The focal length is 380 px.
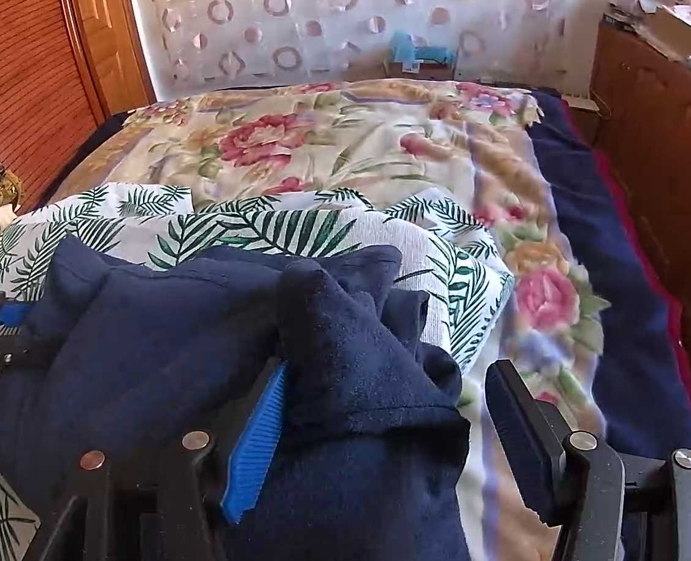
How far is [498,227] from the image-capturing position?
0.652 metres

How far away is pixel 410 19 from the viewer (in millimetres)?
1437

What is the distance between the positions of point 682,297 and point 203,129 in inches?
63.76

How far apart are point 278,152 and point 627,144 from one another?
134.8cm

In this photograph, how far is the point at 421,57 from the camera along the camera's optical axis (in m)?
1.463

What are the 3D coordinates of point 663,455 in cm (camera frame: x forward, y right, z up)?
(33.7, 41.0, -23.9)

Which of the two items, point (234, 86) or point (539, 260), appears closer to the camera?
point (539, 260)

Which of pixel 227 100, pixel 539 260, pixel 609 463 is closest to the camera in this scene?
pixel 609 463

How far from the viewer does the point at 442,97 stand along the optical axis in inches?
39.08

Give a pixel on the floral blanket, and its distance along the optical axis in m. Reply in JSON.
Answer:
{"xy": [331, 147], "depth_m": 0.880}

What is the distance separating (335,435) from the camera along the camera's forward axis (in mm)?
115

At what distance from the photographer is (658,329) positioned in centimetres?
46.1

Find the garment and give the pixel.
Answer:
(331, 343)

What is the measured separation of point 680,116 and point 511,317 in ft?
3.450

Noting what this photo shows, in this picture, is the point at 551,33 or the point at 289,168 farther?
the point at 551,33

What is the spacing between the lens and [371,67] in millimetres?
1643

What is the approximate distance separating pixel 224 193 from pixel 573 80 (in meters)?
1.684

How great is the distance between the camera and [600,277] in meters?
0.556

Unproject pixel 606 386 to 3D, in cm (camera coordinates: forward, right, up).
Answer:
(43.7, 36.5, -15.4)
